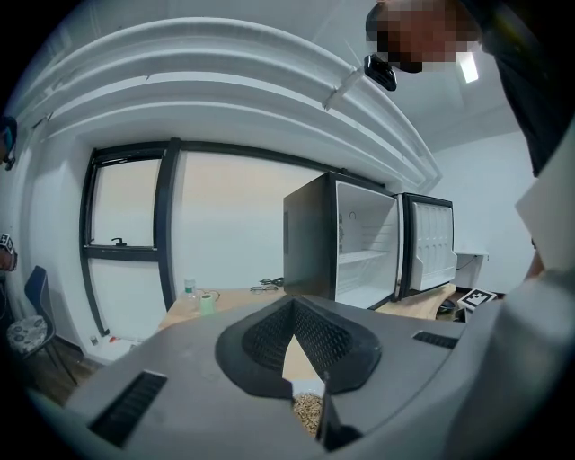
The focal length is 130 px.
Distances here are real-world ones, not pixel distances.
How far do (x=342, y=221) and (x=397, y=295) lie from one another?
1.427ft

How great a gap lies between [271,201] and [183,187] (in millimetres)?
724

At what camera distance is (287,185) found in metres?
1.196

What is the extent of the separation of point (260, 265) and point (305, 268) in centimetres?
69.8

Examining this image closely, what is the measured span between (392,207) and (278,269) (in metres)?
0.933

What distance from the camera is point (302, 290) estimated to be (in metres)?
0.472

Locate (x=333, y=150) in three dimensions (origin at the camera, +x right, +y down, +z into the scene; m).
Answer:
(0.409, -0.728, 1.105)

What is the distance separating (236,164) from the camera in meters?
1.030

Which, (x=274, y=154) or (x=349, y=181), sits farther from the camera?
(x=274, y=154)

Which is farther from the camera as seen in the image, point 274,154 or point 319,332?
point 274,154

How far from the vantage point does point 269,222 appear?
1.117 meters

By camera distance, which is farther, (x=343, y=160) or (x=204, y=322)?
(x=343, y=160)

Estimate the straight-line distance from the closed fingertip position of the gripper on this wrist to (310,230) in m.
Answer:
0.327

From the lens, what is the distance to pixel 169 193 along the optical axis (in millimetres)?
773

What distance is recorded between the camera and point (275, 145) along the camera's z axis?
104.8cm

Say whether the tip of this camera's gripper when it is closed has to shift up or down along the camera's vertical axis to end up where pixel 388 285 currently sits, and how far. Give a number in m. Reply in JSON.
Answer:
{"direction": "down", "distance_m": 0.199}

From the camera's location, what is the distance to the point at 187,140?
0.828 m

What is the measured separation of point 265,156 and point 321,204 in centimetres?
97.6

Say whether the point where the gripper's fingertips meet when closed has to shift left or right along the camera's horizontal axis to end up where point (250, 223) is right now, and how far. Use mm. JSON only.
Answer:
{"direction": "left", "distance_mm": 317}

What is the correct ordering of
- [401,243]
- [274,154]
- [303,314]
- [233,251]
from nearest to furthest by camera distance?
[303,314] < [401,243] < [233,251] < [274,154]

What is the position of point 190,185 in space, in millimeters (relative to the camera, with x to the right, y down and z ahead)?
(-768, -346, 892)

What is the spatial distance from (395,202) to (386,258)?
0.254 meters

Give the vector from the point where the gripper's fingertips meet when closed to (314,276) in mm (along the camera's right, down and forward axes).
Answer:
(72, 89, 291)

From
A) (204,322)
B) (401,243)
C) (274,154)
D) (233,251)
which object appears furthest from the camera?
(274,154)

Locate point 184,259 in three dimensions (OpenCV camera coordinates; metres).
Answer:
(-0.784, 0.221, 0.864)

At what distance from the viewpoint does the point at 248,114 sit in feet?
2.539

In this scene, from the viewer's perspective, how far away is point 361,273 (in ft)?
2.160
